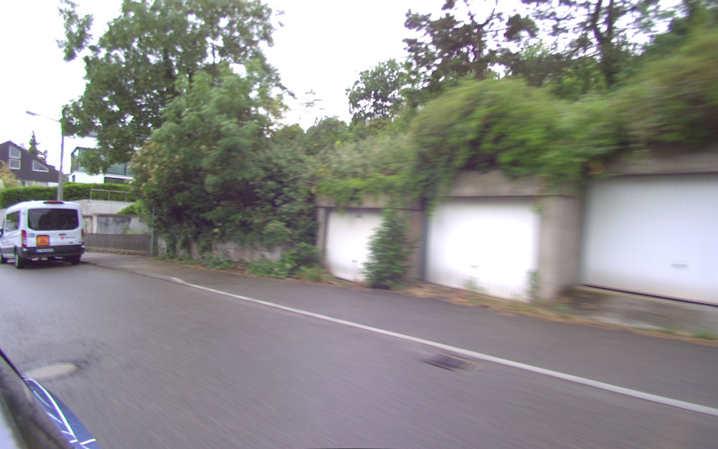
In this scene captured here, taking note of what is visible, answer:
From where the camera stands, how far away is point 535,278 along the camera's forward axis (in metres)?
7.13

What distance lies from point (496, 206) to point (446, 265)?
1.82 metres

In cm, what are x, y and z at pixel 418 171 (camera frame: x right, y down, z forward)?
(159, -122, 912)

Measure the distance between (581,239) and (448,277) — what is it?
2.83m

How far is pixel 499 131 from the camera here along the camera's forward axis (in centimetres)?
750

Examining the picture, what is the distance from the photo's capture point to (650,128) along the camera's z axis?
5989 mm

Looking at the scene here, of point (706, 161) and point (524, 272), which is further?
point (524, 272)

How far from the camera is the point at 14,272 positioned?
12651 millimetres

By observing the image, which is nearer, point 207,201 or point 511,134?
point 511,134

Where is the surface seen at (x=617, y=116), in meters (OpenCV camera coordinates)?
(4.64, -1.82, 6.56)

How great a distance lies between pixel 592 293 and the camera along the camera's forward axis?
22.8 ft

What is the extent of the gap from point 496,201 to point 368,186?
10.7 feet

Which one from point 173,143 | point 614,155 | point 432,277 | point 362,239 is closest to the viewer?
point 614,155

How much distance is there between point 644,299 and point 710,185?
2.10 meters

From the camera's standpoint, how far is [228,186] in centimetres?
1399

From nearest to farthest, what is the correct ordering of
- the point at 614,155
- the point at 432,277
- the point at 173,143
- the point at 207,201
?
the point at 614,155
the point at 432,277
the point at 173,143
the point at 207,201

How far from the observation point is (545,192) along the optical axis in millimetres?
6961

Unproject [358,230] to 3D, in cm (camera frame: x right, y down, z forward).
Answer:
(14, 19, 1066)

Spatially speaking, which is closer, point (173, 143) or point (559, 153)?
point (559, 153)

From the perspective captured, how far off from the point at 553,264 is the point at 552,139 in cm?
223

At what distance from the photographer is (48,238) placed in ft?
46.3

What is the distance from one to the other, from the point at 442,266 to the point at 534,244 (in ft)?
7.42

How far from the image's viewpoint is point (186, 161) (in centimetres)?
1192
